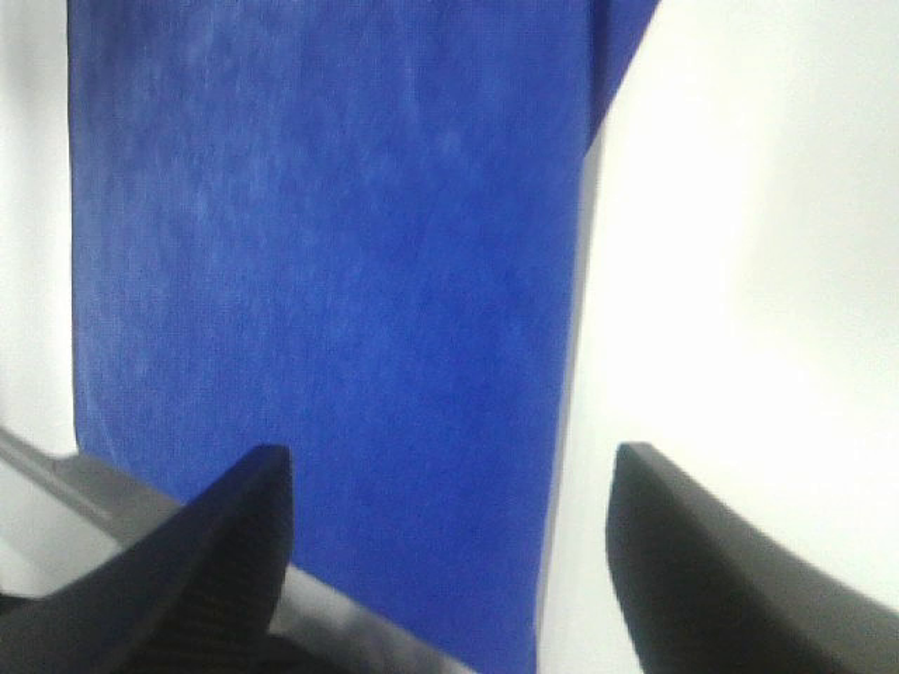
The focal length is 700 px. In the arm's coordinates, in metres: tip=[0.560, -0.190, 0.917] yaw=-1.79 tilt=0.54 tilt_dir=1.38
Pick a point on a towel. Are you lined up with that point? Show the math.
Towel: at (323, 252)
Where the gripper would land: (685, 248)
Error right in the image ≈ -0.164 m
Error up in the image ≈ -0.025 m
Image right, in the arm's axes = (cos(yaw), sin(yaw)) = (cos(-1.79), sin(-1.79)) = (-0.217, -0.976)
Image up, in the arm's axes = (-sin(yaw), cos(yaw)) = (0.976, -0.217)
Move = error right · image right + error up · image up = -0.164 · (-0.217, -0.976) + (-0.025) · (0.976, -0.217) = (0.011, 0.165) m
Goal = tip + move = (0.560, -0.190) + (0.011, 0.165) = (0.571, -0.025) m
Distance to move = √(0.011² + 0.165²) = 0.165 m
Lined up (within 0.02 m)? 0.165 ≥ 0.02, so no
